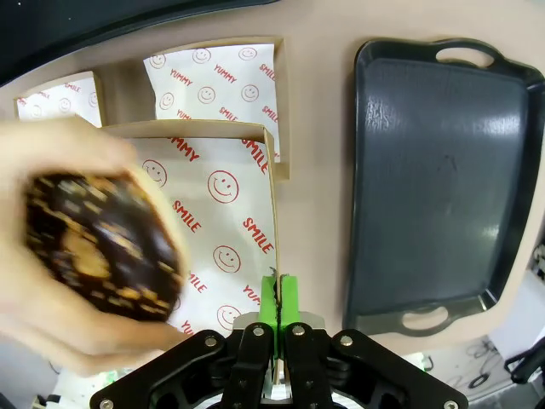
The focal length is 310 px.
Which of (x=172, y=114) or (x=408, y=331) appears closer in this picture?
(x=172, y=114)

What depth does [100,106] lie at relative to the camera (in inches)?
11.42

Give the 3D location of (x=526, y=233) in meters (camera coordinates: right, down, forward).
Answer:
(0.416, 0.036, 0.394)

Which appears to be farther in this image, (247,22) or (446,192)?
(446,192)

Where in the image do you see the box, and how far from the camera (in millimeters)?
(223, 198), 138 millimeters

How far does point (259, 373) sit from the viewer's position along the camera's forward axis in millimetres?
84

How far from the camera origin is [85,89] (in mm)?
277

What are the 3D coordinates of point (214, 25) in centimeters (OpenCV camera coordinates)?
(-6.3, -18.7, 26.9)

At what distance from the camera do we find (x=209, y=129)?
12.9 cm

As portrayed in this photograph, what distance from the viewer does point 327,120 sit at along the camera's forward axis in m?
0.32

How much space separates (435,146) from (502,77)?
0.462 feet

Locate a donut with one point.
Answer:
[98,247]

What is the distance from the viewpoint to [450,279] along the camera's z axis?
41.3cm

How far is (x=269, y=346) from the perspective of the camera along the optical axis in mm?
98

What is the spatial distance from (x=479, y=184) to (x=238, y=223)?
355mm

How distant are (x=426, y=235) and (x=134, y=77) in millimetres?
402

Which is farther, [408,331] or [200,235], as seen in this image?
[408,331]

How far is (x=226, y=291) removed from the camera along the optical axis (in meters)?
0.16

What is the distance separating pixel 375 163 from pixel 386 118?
5.2cm
